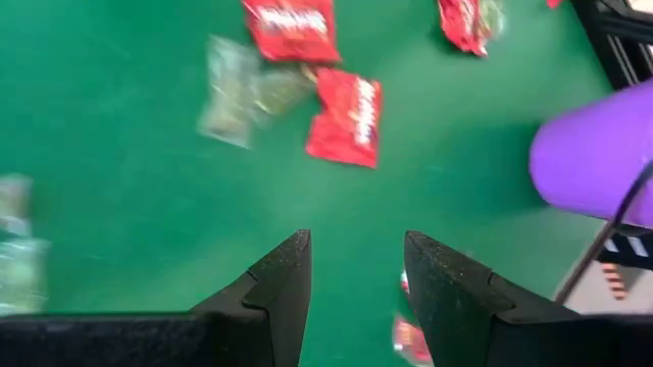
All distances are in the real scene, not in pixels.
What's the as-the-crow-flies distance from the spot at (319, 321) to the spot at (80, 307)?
It's about 18 cm.
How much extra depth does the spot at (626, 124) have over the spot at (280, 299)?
21 cm behind.
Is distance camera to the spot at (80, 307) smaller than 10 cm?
no
